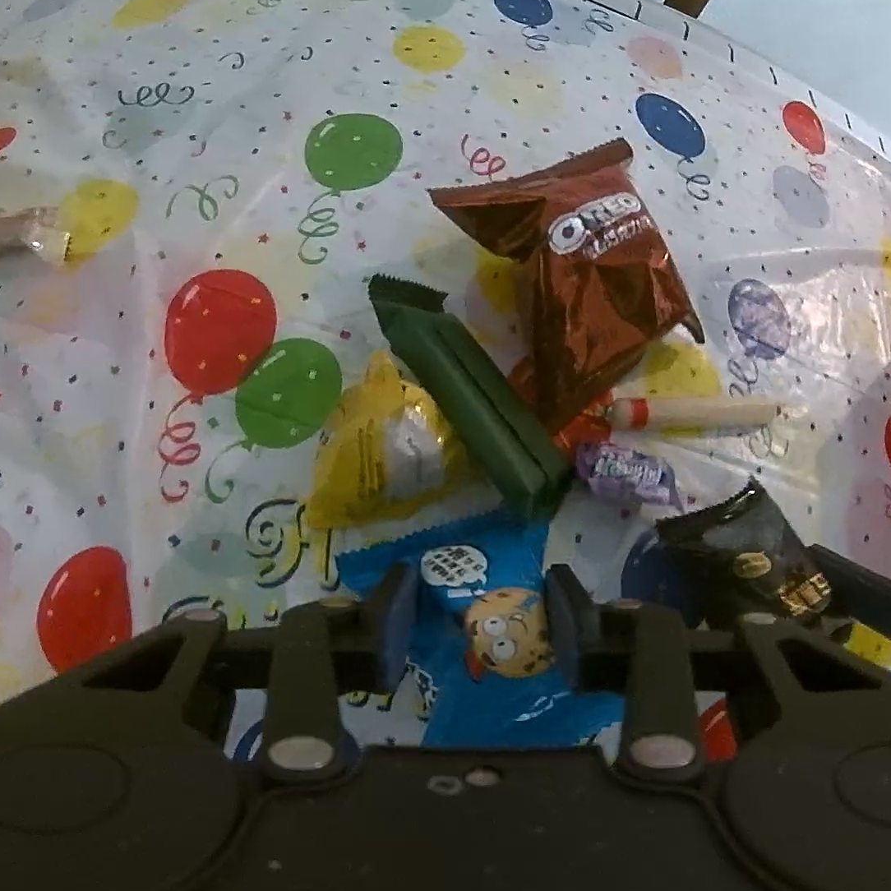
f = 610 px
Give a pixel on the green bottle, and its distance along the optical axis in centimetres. The camera can't see the green bottle from here.
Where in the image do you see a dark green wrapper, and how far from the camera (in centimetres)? (465, 384), 17.3 cm
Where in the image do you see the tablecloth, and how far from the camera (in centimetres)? (87, 367), 17.5 cm
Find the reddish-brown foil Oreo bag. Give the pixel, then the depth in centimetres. (588, 285), 19.3 cm
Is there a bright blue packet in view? yes
